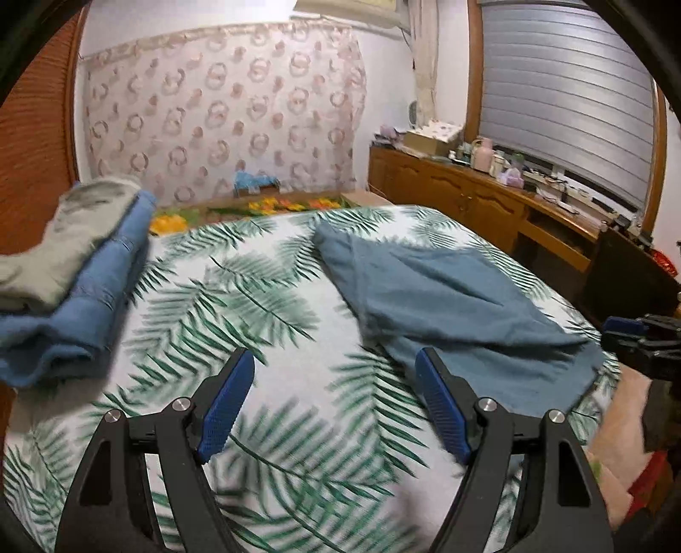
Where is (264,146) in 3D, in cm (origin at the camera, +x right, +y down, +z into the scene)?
(-51.1, -102.1, 169.5)

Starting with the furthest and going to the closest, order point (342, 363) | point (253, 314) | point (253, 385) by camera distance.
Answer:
point (253, 314) → point (342, 363) → point (253, 385)

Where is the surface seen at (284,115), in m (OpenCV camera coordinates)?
(-0.365, -1.241, 1.608)

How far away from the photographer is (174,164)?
4.843 feet

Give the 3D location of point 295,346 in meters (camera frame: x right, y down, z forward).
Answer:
(-0.029, 0.045, 0.191)

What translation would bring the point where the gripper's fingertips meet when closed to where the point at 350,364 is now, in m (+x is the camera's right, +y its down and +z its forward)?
(0.012, 0.021, 0.050)

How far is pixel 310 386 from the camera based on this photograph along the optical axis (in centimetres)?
16.4

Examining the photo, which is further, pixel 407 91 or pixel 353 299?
pixel 407 91

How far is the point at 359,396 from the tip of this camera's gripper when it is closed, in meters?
0.049

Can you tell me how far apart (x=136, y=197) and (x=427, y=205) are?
1.659 m

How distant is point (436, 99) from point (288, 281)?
2161 millimetres

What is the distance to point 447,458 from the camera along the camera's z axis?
121 mm

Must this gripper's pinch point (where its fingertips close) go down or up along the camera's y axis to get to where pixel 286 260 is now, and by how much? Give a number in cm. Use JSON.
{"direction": "up", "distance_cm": 6.3}

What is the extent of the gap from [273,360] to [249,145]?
74.98 inches

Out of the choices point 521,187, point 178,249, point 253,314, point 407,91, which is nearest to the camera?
point 253,314

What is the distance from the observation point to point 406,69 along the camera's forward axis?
1630 millimetres

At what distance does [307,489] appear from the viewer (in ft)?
0.350

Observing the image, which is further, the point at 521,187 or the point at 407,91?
the point at 407,91

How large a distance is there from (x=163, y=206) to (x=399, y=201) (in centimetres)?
177.1

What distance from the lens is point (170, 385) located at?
5.88 inches

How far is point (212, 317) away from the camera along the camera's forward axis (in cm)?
21.0

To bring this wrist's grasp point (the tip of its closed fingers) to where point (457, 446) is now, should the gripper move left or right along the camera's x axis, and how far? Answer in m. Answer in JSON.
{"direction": "right", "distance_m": 0.036}

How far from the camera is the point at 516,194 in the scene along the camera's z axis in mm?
1004

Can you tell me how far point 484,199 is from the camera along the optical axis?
3.908ft

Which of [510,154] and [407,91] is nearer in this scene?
[510,154]

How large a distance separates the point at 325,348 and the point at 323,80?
2.069 meters

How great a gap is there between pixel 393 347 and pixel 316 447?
8.8 centimetres
